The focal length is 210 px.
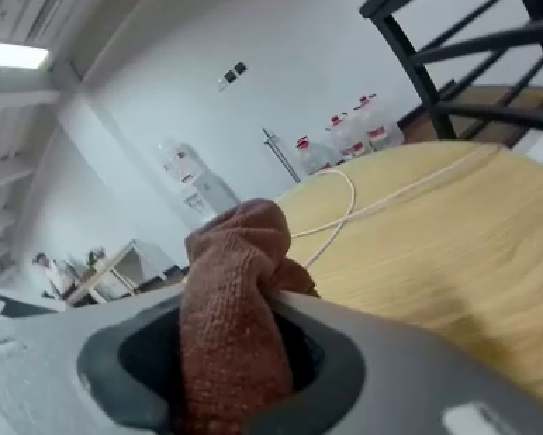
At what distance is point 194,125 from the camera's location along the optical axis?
5.715 feet

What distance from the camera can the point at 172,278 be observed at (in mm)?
2540

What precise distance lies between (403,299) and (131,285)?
11.532ft

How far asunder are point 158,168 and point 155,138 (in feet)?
1.001

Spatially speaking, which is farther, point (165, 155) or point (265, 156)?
point (265, 156)

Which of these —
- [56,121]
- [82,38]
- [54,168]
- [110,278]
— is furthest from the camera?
[110,278]

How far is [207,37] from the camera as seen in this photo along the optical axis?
1.361 meters

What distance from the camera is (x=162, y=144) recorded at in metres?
1.628

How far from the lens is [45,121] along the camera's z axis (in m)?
1.566

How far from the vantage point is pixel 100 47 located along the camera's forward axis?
124.9 cm

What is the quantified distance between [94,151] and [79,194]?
882 millimetres

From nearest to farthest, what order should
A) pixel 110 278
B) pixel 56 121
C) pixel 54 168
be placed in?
pixel 56 121
pixel 54 168
pixel 110 278

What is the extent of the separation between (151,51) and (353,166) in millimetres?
2089

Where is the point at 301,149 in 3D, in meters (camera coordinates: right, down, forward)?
(0.263, -0.551, 1.736)

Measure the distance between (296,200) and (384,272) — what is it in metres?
0.259

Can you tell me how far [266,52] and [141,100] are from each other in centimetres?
125.6

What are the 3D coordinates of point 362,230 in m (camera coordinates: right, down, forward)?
(0.106, 0.016, 0.253)

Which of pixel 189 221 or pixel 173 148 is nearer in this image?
pixel 173 148

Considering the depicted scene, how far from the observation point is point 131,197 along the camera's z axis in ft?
6.249

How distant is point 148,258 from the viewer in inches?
98.46

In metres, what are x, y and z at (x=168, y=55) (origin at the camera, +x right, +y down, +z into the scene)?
(-0.866, -1.433, 1.406)

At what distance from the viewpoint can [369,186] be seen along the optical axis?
0.309m

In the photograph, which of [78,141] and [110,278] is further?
[110,278]
